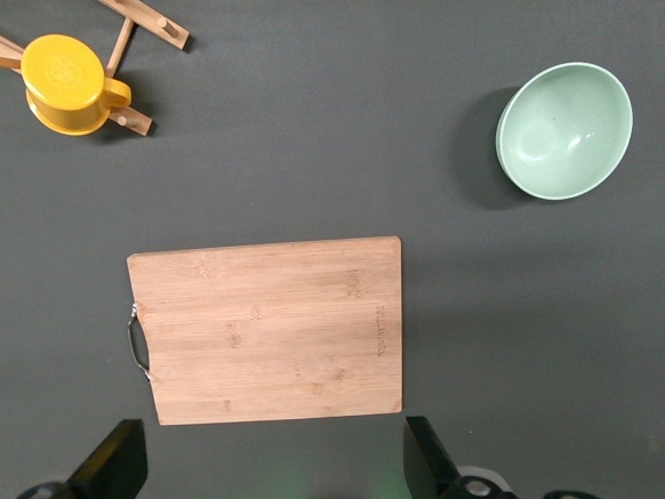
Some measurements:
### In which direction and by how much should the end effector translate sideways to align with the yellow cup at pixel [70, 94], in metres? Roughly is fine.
About 0.20 metres to the left.

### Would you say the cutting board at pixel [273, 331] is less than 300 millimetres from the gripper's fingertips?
no

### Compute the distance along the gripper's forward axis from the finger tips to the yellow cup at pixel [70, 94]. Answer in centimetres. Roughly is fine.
25 centimetres forward.

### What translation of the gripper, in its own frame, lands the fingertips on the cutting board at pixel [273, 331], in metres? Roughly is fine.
The gripper should go 0.03 metres to the left, 0.04 metres down and 0.39 metres forward.

